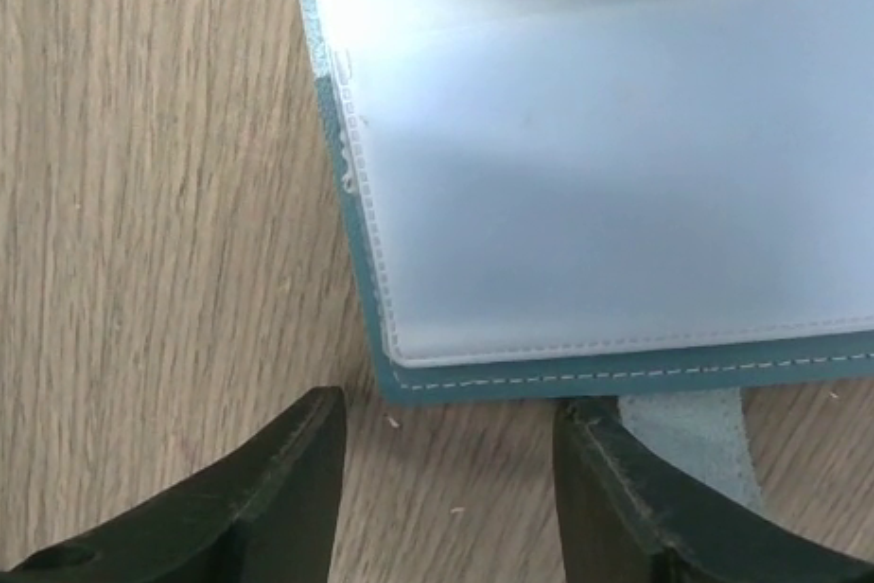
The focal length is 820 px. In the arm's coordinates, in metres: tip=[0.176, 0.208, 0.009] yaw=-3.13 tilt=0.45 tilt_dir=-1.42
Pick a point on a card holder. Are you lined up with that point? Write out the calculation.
Card holder: at (683, 150)
Where the gripper would land: (443, 399)
Offset right in the picture: about 0.036 m
Offset up in the picture: about 0.051 m
Picture right, in the arm's axes = (cos(yaw), sin(yaw)) = (cos(-3.13), sin(-3.13)) = (-1.000, -0.012)
Picture up, in the arm's axes = (-sin(yaw), cos(yaw)) = (0.012, -1.000)
Move = offset right * picture right + offset up * picture up = 0.036 * (-1.000, -0.012) + 0.051 * (0.012, -1.000) = (-0.035, -0.051) m
New position = tip + move = (0.176, 0.208) + (-0.035, -0.051) = (0.141, 0.157) m
Length of the move = sqrt((-0.035)^2 + (-0.051)^2) = 0.062 m
Lined up (within 0.02 m)? 0.062 >= 0.02, so no
